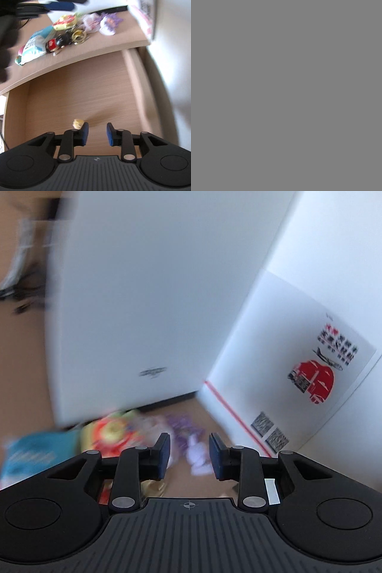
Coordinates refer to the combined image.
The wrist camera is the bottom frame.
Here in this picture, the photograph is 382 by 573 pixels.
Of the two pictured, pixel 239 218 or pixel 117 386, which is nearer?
pixel 239 218

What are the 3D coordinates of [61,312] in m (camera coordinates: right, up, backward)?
(-0.092, 0.050, -0.133)

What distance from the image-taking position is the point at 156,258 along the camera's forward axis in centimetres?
15.0

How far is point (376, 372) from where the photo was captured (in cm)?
14.3

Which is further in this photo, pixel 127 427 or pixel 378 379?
pixel 127 427

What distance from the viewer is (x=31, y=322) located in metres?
0.347

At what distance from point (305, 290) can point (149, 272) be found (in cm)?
14.6

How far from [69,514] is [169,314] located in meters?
0.183

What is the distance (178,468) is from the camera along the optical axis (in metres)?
0.242

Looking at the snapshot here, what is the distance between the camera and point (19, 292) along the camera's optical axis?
0.378m

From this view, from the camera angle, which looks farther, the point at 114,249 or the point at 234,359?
the point at 234,359

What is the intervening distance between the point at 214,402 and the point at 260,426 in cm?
7.7

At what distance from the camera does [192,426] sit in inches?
11.38

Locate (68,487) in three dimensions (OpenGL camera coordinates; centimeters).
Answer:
(-4.2, -3.6, -6.1)

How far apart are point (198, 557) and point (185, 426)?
241mm

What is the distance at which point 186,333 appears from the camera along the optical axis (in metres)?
0.232

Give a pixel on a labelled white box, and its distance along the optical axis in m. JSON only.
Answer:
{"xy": [312, 378], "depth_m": 0.193}

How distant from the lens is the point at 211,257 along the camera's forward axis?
0.179 metres
